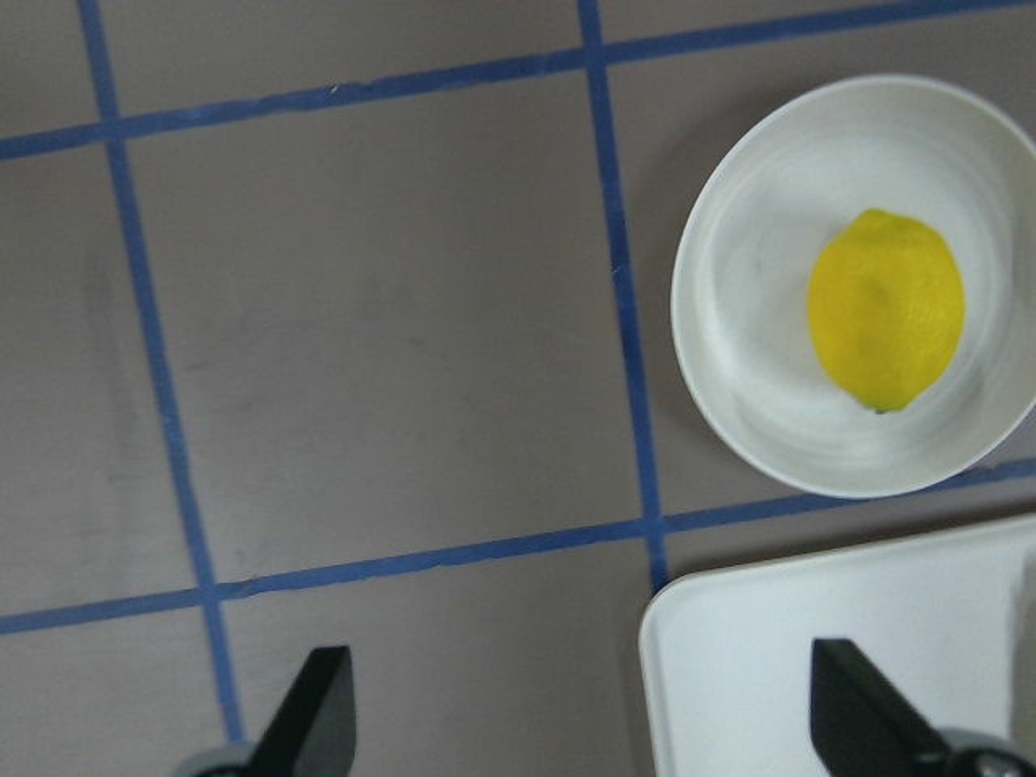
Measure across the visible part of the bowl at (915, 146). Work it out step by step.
Actual span ≈ 20.2 cm
Opposite edges: (853, 78), (853, 497)
Span in pixels = 497 − 78 = 419 px
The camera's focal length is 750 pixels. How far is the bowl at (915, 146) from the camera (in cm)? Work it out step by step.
Distance = focal length × actual span ÷ span in pixels = 750 × 20.2 ÷ 419 = 36.2 cm
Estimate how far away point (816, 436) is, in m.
0.39
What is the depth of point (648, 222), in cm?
37.8
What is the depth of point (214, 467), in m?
0.39
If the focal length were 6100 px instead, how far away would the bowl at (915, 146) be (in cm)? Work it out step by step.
Distance = focal length × actual span ÷ span in pixels = 6100 × 20.2 ÷ 419 = 294.1 cm
